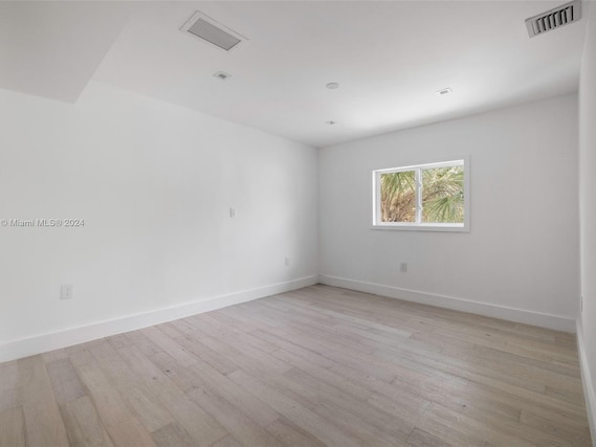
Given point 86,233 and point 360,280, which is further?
point 360,280

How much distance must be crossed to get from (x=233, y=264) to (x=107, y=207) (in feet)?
5.52

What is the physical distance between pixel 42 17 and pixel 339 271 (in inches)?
178

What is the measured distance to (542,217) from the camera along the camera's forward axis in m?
3.21

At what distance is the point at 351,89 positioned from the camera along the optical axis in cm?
289

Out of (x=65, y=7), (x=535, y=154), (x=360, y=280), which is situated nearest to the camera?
(x=65, y=7)

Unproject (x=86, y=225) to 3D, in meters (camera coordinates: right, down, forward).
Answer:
(-2.03, 0.02, 2.63)

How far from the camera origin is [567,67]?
2.54m

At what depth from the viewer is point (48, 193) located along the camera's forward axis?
7.98 ft

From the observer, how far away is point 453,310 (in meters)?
3.72

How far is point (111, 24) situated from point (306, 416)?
2.61m

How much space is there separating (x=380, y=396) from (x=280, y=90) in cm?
277

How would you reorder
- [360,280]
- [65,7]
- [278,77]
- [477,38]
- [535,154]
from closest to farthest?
[65,7] < [477,38] < [278,77] < [535,154] < [360,280]

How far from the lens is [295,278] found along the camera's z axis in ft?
15.9

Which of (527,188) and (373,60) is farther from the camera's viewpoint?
(527,188)

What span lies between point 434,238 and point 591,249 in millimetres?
2113

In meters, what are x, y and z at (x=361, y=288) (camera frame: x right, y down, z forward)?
(1.01, 1.05, 4.64)

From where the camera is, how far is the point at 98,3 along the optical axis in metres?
1.48

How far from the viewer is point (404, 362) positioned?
2.35 meters

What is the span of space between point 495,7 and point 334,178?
3322mm

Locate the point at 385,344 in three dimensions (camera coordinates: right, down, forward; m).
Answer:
(0.81, 1.12, 2.68)

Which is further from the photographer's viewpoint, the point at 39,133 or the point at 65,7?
the point at 39,133

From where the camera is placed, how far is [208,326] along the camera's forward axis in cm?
307
